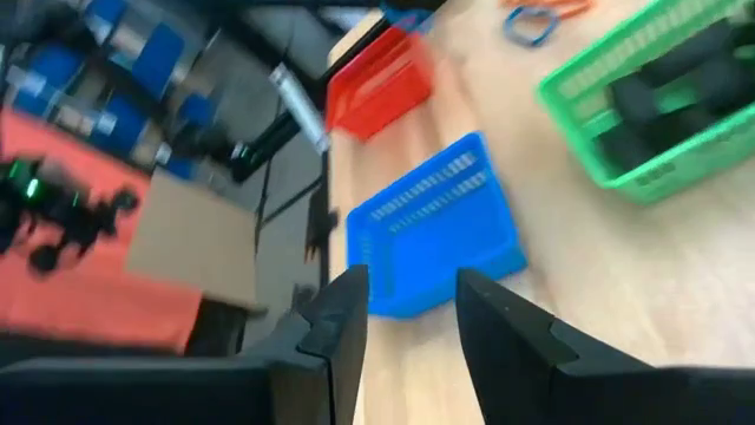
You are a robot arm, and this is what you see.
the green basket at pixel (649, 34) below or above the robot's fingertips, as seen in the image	above
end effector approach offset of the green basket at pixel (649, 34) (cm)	19.2
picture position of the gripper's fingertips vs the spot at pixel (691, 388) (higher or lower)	higher
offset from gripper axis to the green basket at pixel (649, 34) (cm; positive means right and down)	(17.6, -8.1)
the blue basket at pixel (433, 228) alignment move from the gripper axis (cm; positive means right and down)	(4.2, 8.6)
